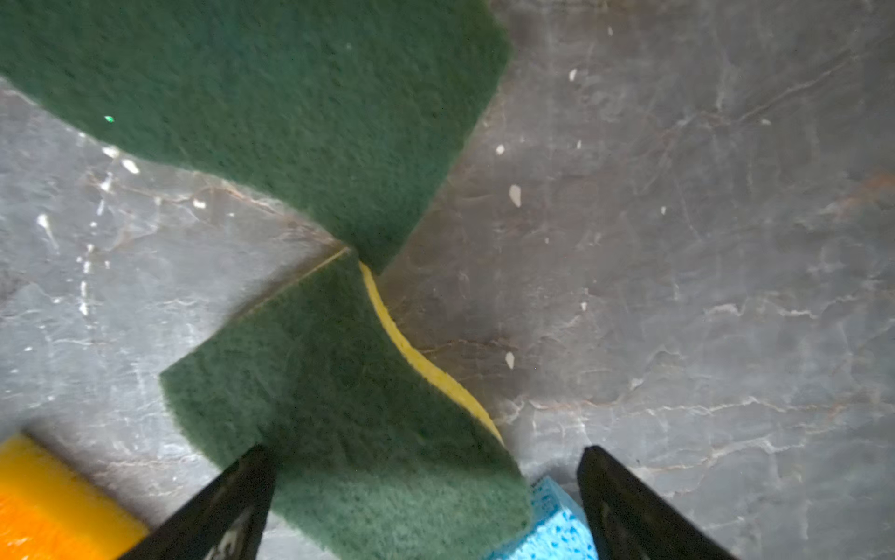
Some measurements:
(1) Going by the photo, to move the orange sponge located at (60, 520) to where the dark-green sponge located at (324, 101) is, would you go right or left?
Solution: right
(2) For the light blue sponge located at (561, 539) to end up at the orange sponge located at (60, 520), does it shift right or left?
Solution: left
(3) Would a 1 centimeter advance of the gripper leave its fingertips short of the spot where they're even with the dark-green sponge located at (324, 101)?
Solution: yes
